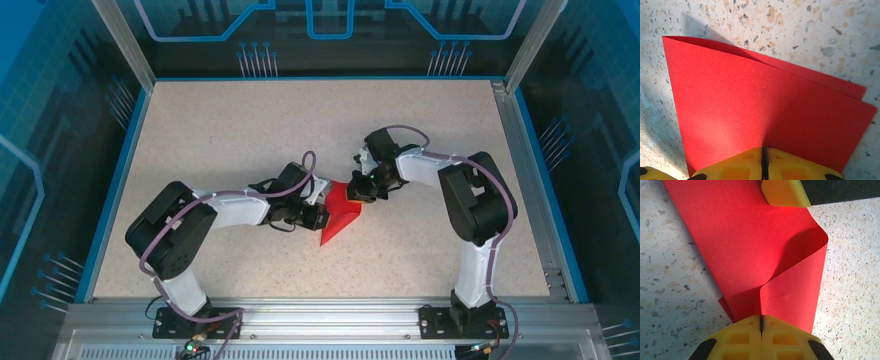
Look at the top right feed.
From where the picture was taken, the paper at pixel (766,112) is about 3 in away.
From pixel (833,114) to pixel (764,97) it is 1 in.
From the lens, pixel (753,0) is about 3 in away.
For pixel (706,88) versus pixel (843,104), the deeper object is pixel (706,88).
